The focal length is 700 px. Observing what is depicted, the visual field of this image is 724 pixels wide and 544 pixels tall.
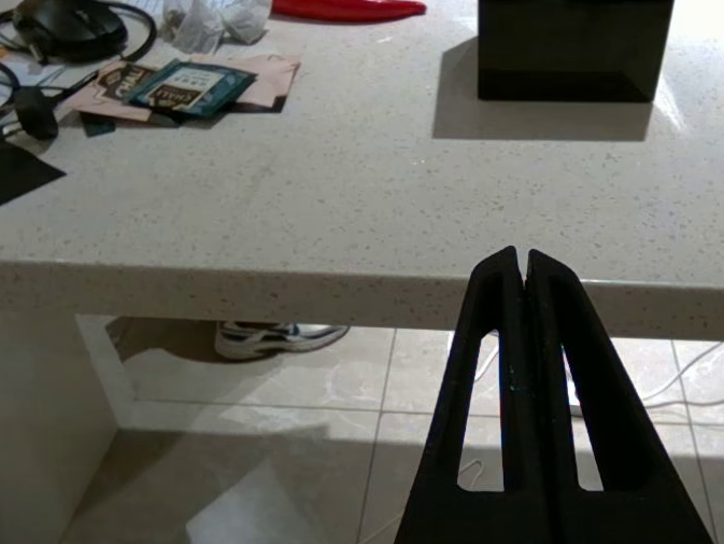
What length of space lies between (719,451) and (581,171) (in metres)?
1.133

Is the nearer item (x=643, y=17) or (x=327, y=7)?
(x=643, y=17)

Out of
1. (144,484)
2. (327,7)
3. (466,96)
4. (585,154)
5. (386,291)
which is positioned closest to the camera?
(386,291)

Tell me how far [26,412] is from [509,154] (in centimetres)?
112.4

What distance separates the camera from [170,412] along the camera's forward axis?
63.37 inches

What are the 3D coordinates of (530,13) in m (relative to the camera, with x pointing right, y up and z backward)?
(0.119, 0.180, -0.488)

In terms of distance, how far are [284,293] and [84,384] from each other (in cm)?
120.4

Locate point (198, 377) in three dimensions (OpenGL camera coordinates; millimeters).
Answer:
(-367, -246, -1679)

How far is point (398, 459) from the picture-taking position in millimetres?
1430

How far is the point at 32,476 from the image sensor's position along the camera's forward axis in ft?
4.347

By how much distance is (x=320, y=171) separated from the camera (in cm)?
47.3

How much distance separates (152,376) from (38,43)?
3.789ft

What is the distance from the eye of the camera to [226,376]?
1.669m

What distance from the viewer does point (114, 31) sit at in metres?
0.648

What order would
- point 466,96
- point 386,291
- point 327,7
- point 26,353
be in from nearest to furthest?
point 386,291 < point 466,96 < point 327,7 < point 26,353

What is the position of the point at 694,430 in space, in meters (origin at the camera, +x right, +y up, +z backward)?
(0.693, -0.329, -1.364)

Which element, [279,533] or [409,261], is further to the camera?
[279,533]

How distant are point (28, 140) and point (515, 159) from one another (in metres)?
0.341

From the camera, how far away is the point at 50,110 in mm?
538

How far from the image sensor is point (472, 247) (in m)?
0.395

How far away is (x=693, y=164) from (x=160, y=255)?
1.108 ft

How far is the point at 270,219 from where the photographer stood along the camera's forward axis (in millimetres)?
433

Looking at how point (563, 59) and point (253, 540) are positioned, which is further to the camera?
point (253, 540)
